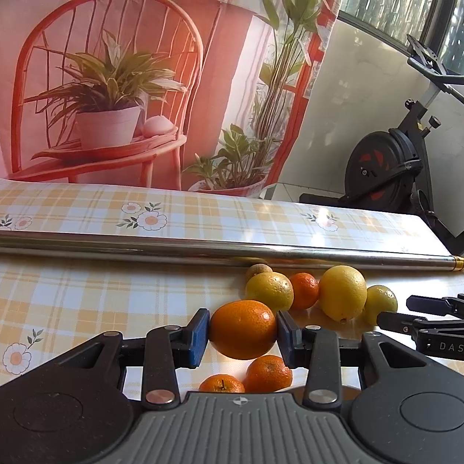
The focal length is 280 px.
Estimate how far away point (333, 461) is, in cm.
3.9
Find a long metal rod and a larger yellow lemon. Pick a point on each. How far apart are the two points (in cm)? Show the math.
Long metal rod: pixel (42, 244), depth ≈ 23.8 cm
Larger yellow lemon: pixel (343, 290), depth ≈ 26.2 cm
Offset in the image plane ≈ 31.7 cm
Depth offset = 26.2 − 23.8 = 2.4 cm
Straight-line distance = √(offset in the image plane² + depth offset²) = √(31.7² + 2.4²) = 31.8 cm
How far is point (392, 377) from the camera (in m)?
0.062
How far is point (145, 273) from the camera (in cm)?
27.5
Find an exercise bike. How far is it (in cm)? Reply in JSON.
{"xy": [386, 172], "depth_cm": 106.2}
